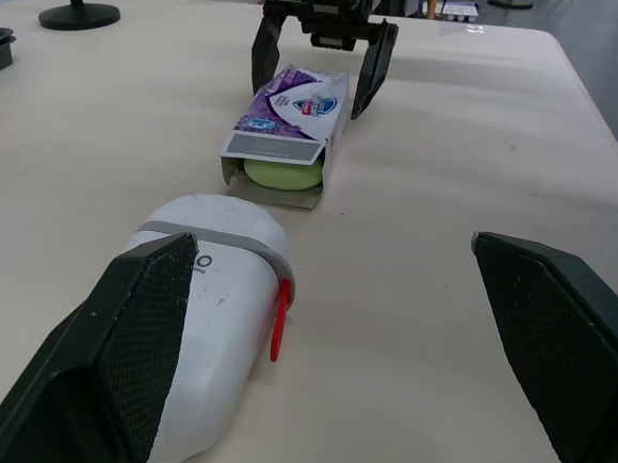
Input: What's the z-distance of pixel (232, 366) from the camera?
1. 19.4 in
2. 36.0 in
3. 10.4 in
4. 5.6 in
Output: 4.
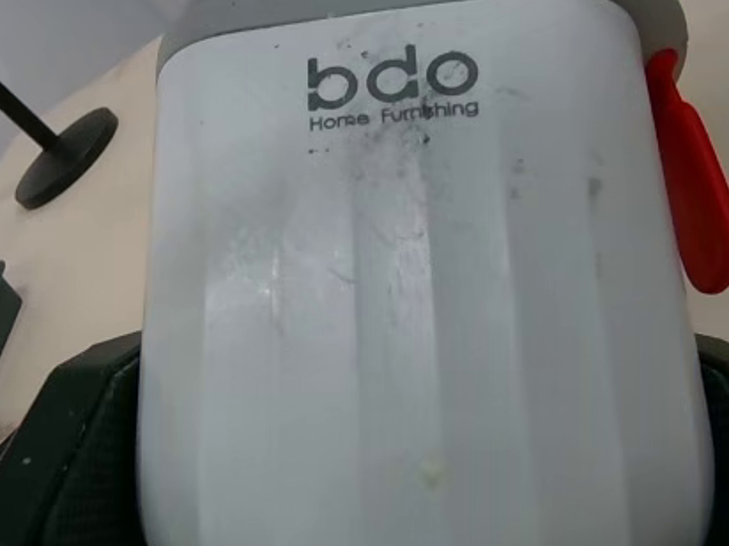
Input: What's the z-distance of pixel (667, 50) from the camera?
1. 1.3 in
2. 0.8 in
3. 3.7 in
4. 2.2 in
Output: 3.
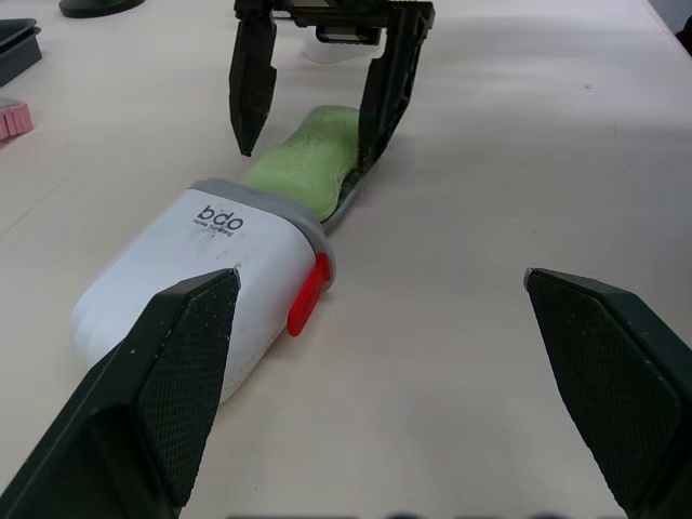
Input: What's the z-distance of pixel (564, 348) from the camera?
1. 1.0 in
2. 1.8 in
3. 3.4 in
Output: 3.
